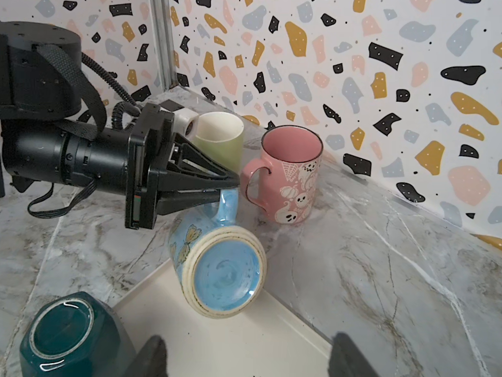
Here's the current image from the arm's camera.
If the camera were centred on the teal mug near (68, 355) and should pan to centre the blue mug near (219, 265), which pan direction would be an error, left or right?

Left.

Would the teal mug near (68, 355) get closer to the centre if the camera's view shifted right?

No.

